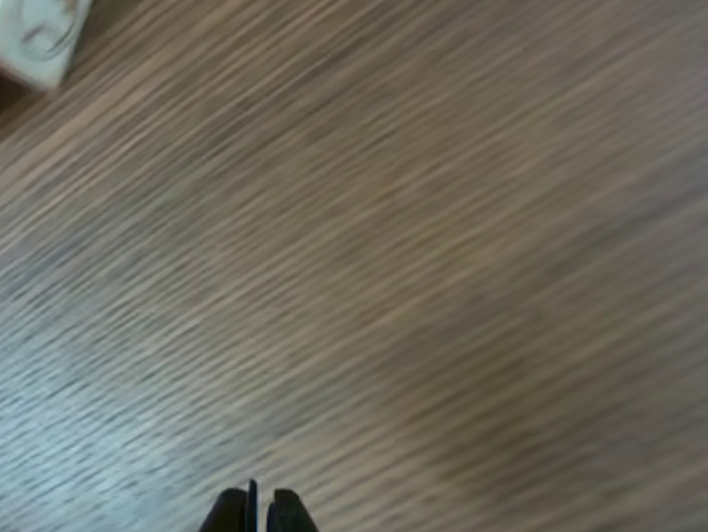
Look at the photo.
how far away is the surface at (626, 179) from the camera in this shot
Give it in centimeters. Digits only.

13.5

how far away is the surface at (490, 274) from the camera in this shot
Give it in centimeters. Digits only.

13.7

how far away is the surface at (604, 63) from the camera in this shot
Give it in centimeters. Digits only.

13.6

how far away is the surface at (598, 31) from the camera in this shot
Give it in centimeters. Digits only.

13.6

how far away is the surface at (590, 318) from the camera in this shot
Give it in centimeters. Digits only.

13.4

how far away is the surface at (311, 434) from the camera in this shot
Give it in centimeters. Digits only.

13.9

